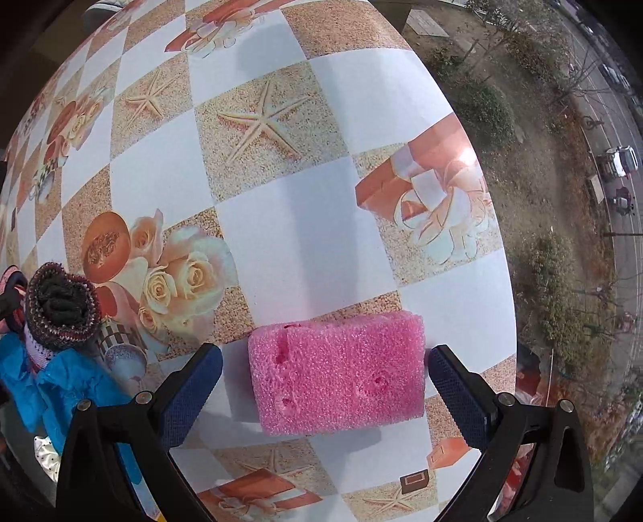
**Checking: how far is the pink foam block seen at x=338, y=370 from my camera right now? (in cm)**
8.3

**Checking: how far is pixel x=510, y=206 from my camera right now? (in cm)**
73.2

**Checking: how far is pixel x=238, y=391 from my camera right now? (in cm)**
10.4

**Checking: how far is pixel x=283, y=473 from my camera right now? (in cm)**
10.9

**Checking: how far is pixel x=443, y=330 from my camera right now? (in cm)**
10.0

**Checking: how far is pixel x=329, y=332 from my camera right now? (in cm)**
8.5

